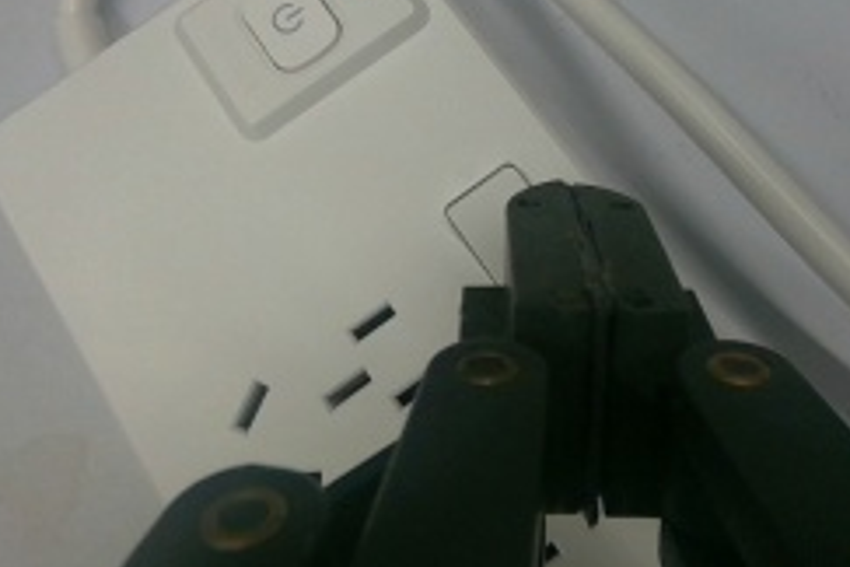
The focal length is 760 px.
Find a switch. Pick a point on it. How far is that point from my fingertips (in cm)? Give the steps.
Where the fingertips would meet: at (561, 261), depth ≈ 11.2 cm
Switch: at (285, 12), depth ≈ 13.0 cm
Forward = object depth − fingertip depth = 13.0 − 11.2 = 1.8 cm
Right of the fingertips ≈ -4.6 cm
Down from the fingertips ≈ -4.1 cm
Straight-line distance = √(forward² + right² + down²) = √(1.8² + (-4.6)² + (-4.1)²) = 6.4 cm
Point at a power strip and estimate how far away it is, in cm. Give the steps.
Location: (253, 180)
Edges: (85, 356), (502, 73)
Apparent span = √((502 − 85)² + (356 − 73)²) = 504 px
True span ≈ 8.3 cm
Distance = focal length × true span ÷ apparent span = 760 × 8.3 ÷ 504 = 12.5 cm
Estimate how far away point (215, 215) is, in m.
0.13
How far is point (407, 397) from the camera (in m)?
0.12
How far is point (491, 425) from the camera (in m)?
0.07
